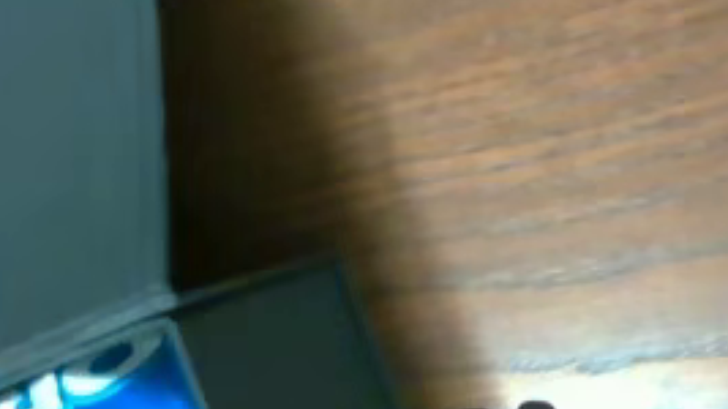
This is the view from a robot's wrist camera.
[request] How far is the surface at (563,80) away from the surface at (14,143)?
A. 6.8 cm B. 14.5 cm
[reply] B.
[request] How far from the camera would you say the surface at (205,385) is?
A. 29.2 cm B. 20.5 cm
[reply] B.
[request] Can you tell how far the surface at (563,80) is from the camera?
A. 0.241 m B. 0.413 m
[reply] A.
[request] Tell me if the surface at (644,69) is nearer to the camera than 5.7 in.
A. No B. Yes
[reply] A.
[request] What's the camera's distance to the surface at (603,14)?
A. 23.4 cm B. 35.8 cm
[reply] A.
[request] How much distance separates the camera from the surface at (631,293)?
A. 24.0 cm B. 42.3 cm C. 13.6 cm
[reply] A.
